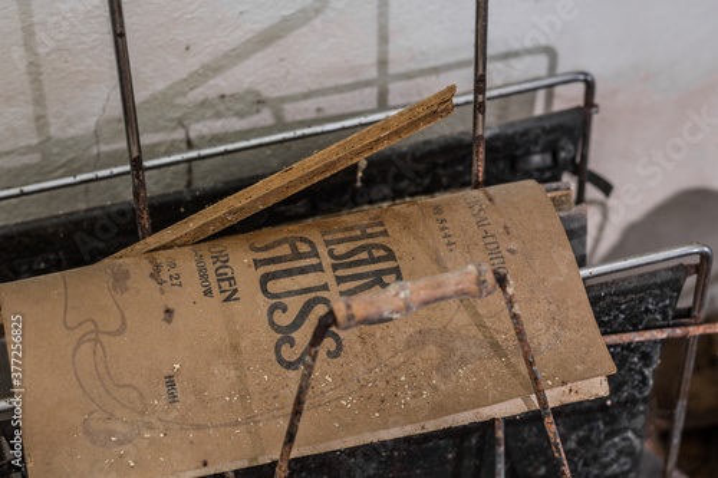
Input: Range to point (125, 294)?
Output: About 28.5 inches.
Input: How far off is the wooden board grain from whoever took this picture?
Output: About 29.4 inches.
Input: Camera distance of the vertical metal rod at (687, 365)?
Output: About 33.5 inches.
